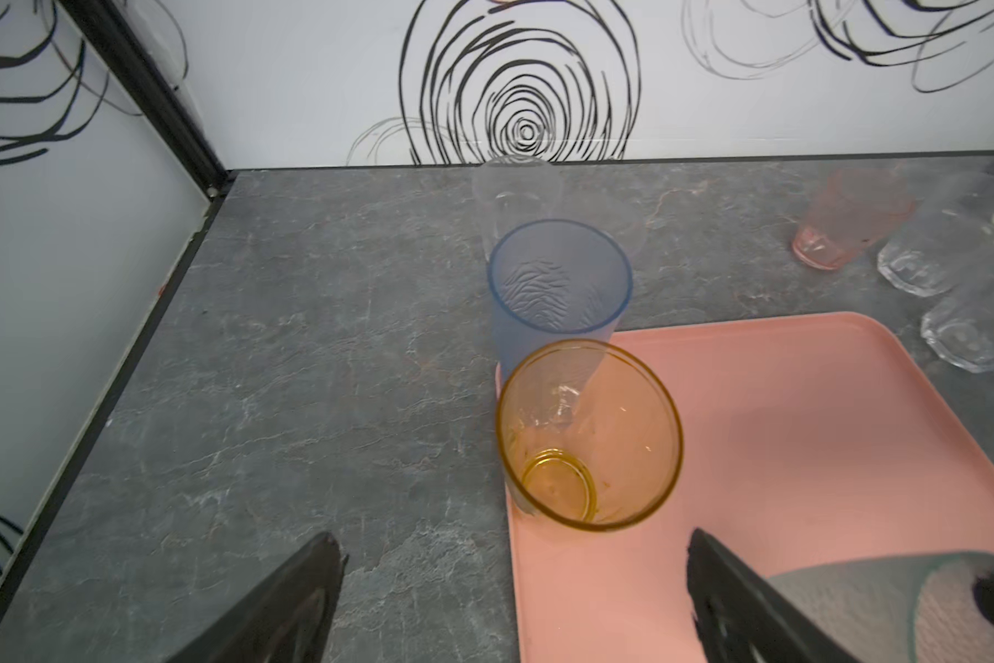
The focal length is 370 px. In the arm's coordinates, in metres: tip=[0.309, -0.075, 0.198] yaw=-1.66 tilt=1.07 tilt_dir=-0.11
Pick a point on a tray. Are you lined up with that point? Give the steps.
Tray: at (836, 466)
Where the gripper would land, going straight down: (501, 589)
Gap right in the image ≈ 0.269 m
Gap up in the image ≈ 0.074 m
Image right, in the arm's axes = (cos(yaw), sin(yaw)) = (cos(-1.66), sin(-1.66)) = (-0.089, -0.996)
Image up, in the arm's axes = (-sin(yaw), cos(yaw)) = (0.996, -0.089)
Move = gap right × image right + gap up × image up = 0.269 × (-0.089, -0.996) + 0.074 × (0.996, -0.089) = (0.050, -0.275) m
Goal = tip + move = (0.309, -0.075) + (0.050, -0.275) = (0.359, -0.350) m
Distance to move = √(0.050² + (-0.275)²) = 0.280 m
Lined up (within 0.02 m)? 0.280 ≥ 0.02, so no
